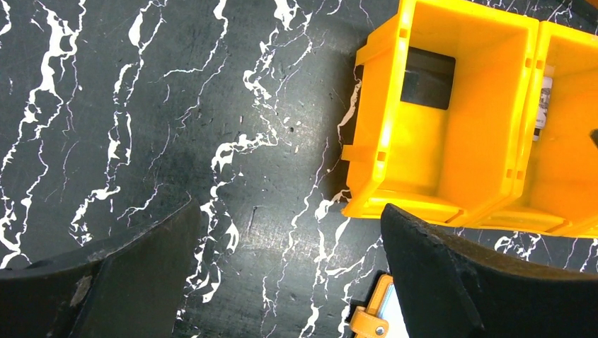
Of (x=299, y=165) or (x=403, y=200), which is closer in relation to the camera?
(x=403, y=200)

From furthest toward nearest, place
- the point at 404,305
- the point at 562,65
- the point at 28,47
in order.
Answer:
the point at 562,65
the point at 28,47
the point at 404,305

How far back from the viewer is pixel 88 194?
9.93 inches

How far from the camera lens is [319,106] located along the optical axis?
289mm

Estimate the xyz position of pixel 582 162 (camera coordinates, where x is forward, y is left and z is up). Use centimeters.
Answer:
(30.3, -27.9, 0.7)

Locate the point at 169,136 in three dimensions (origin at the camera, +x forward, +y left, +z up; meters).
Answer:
(0.263, 0.112, 0.028)

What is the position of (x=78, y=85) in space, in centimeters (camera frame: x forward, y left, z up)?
(24.5, 18.1, 6.8)

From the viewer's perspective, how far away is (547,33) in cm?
24.2

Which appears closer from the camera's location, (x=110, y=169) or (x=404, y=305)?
(x=404, y=305)

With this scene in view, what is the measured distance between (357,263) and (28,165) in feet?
0.996

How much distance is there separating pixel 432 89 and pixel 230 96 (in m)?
0.200

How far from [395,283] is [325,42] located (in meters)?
0.230

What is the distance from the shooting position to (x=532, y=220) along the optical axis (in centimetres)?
29.7

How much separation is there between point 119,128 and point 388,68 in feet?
0.732

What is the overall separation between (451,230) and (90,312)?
1.106 ft

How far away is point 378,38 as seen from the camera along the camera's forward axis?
0.814ft

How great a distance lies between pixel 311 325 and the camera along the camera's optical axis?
0.994 ft

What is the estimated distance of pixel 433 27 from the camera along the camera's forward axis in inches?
9.94

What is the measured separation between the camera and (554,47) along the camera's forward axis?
263 millimetres

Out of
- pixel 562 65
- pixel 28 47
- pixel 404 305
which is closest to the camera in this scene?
pixel 404 305

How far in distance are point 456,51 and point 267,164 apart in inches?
8.26

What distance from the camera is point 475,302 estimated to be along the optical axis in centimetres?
7.3
